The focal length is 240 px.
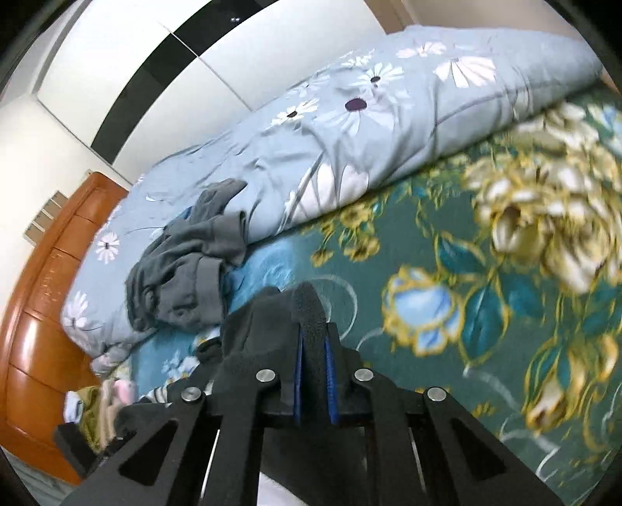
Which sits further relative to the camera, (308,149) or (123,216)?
(123,216)

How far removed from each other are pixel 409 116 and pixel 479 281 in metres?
0.213

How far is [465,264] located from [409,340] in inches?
3.26

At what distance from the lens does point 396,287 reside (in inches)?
8.28

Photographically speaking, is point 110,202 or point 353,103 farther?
point 110,202

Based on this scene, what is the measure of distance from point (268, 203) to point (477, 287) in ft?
0.962

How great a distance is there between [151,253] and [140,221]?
615mm

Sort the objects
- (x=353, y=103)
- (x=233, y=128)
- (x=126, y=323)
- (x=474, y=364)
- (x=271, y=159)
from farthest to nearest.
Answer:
(x=233, y=128) > (x=126, y=323) > (x=271, y=159) > (x=353, y=103) > (x=474, y=364)

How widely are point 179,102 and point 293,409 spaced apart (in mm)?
1701

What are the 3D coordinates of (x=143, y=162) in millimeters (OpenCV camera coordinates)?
(-1228, -775, 1313)

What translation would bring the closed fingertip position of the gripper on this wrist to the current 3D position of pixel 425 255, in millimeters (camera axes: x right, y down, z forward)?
(107, -48, 77)

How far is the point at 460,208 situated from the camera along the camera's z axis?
0.203 m

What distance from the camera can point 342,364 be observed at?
8.6cm

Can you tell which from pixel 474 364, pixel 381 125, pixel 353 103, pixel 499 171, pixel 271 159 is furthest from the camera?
pixel 271 159

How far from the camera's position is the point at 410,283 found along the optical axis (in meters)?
0.203

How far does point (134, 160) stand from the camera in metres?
1.280

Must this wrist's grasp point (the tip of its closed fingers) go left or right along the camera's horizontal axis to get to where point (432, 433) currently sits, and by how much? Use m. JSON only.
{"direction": "right", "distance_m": 0.034}

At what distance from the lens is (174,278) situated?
34.3cm

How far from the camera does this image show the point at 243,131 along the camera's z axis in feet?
2.756

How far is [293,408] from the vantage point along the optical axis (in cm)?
6.6

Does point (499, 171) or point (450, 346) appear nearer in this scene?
point (450, 346)

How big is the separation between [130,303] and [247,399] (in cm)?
47.9

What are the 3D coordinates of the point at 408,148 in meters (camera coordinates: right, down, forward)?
(0.116, -0.141, 0.240)

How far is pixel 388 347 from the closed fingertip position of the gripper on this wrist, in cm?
9.2

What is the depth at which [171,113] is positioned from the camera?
111.7 centimetres

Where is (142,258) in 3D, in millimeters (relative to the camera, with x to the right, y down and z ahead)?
(-350, -20, 410)

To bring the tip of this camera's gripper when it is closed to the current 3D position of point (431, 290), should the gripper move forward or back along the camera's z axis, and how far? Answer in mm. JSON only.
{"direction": "forward", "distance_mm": 58}
